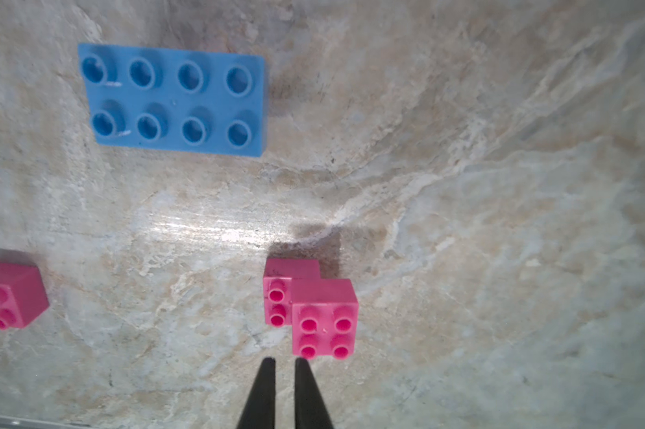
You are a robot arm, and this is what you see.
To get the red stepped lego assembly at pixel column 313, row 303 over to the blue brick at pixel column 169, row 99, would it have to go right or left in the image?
left
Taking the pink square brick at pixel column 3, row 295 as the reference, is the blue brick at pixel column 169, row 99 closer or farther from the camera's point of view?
closer
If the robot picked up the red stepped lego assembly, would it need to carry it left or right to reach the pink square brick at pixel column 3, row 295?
left
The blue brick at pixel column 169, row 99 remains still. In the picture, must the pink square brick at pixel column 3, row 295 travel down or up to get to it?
up
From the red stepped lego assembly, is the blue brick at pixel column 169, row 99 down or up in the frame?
up
